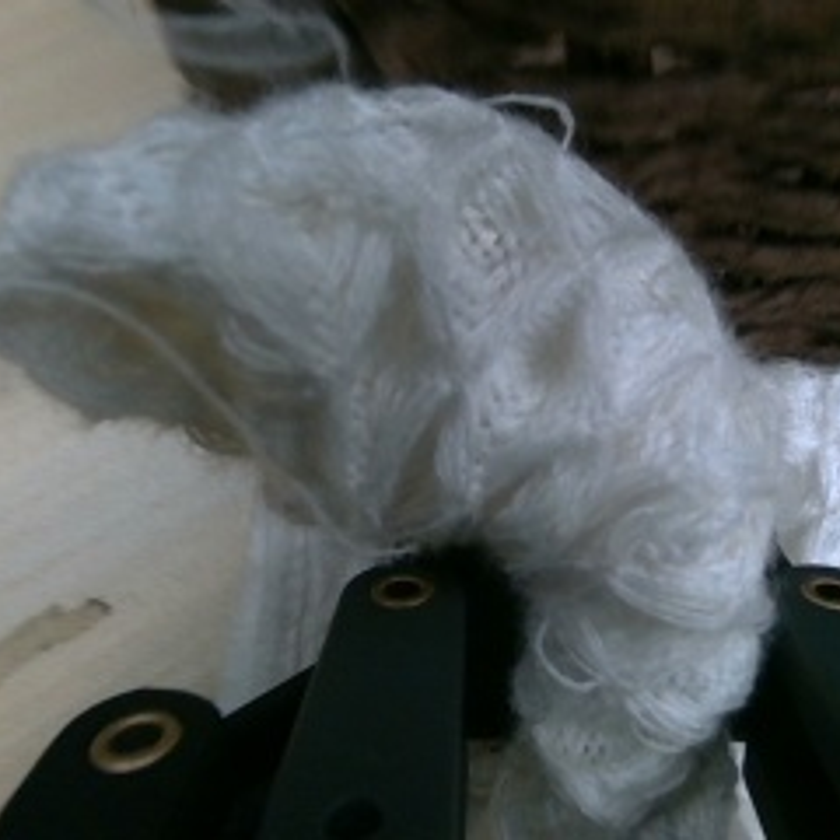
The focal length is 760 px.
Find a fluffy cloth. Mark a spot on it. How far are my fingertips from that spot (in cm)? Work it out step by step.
Where the fingertips would meet: at (569, 470), depth ≈ 11.4 cm
Fluffy cloth: at (337, 278), depth ≈ 6.0 cm
Forward = object depth − fingertip depth = 6.0 − 11.4 = -5.4 cm
Right of the fingertips ≈ -2.3 cm
Down from the fingertips ≈ -1.9 cm
Distance = √(forward² + right² + down²) = √((-5.4)² + (-2.3)² + (-1.9)²) = 6.2 cm
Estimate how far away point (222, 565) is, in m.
0.122
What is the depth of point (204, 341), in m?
0.062
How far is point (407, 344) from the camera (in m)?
0.062
